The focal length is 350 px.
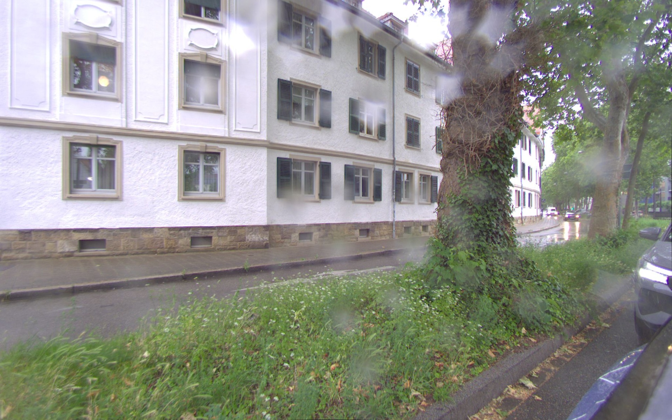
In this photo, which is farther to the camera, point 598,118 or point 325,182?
point 325,182

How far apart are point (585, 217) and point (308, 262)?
70.6 m

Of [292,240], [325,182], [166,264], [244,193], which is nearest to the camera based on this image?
[166,264]

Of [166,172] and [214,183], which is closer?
[166,172]

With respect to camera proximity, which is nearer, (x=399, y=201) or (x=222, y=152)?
(x=222, y=152)

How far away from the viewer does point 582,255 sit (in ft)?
22.8

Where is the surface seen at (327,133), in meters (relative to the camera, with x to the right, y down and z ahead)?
(-0.16, -2.97, 14.82)

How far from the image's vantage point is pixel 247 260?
10.1 m

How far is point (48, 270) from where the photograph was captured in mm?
8442

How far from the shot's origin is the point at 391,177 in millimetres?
17654

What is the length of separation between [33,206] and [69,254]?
1620 millimetres

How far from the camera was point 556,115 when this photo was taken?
1910 cm

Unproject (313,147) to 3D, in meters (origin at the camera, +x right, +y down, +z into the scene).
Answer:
(-0.72, -2.33, 14.25)

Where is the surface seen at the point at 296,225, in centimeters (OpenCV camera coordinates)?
(-137, 74, 1379)

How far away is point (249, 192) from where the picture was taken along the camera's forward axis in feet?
41.2

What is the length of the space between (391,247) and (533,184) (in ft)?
112

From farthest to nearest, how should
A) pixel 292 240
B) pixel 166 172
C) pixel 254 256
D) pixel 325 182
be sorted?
pixel 325 182
pixel 292 240
pixel 166 172
pixel 254 256

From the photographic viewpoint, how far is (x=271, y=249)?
486 inches

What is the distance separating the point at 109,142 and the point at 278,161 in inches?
217

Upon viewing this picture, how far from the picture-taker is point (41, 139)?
33.2 feet

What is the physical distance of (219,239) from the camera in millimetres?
12062

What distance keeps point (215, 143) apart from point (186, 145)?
945 millimetres

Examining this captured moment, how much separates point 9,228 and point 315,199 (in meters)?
9.60
